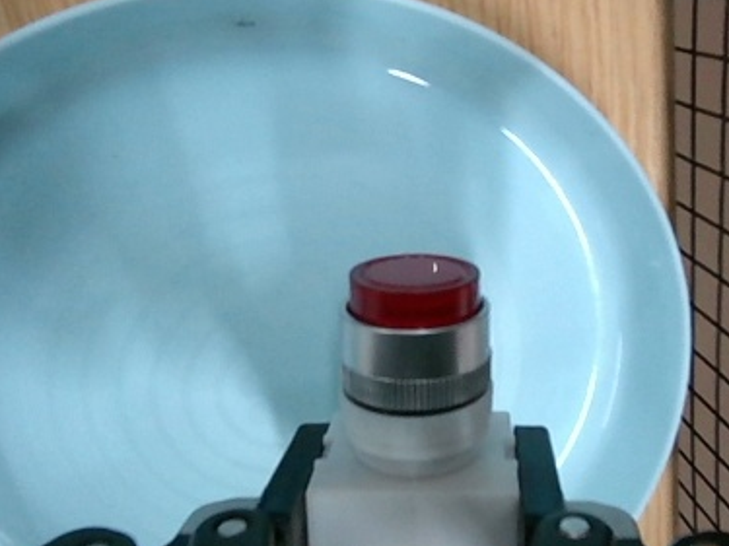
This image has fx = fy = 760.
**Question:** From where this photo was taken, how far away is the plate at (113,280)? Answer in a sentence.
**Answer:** Looking through the camera, the plate at (113,280) is about 7 in away.

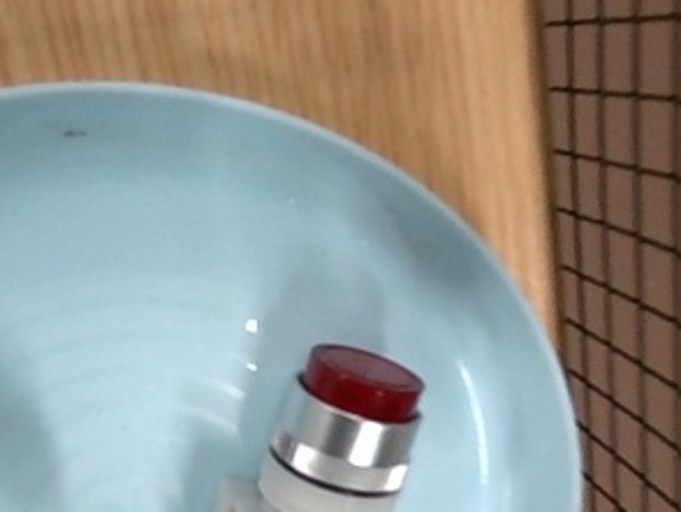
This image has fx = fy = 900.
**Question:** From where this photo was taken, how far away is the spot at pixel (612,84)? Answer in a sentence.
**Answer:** Looking through the camera, the spot at pixel (612,84) is about 7 in away.

